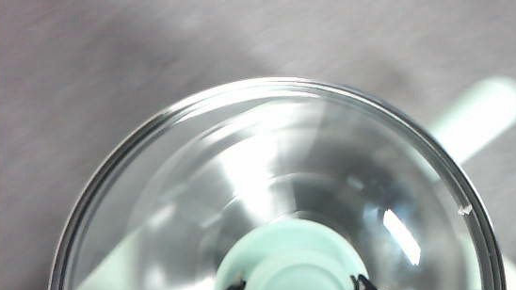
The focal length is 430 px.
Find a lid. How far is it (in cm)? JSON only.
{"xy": [287, 185], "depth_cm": 19.5}
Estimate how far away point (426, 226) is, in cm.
17.6
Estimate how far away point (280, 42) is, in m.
0.368
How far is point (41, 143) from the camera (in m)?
0.336
